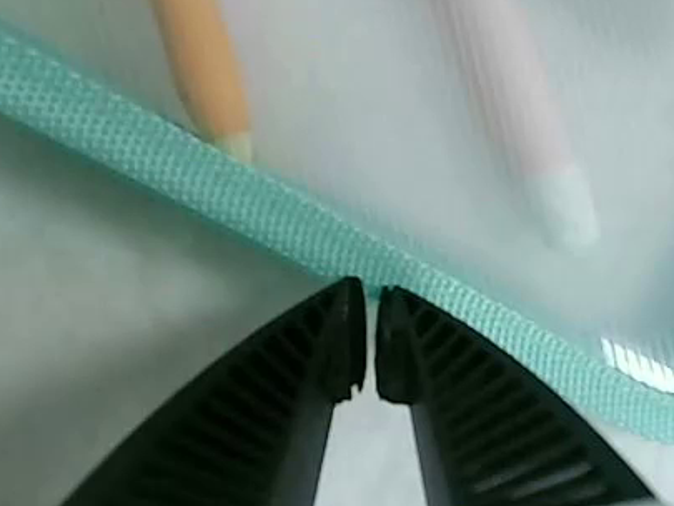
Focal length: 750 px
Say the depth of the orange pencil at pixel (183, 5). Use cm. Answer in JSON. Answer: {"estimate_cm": 15.4}
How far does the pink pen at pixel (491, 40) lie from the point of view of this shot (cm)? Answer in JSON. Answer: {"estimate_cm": 16.3}
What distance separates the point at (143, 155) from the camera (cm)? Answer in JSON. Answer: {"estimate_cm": 15.1}
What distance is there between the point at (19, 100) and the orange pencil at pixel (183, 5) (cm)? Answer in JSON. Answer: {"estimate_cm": 3.6}
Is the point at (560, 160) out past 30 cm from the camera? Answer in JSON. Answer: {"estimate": false}
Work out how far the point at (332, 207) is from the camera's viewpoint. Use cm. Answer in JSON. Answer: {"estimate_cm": 16.2}
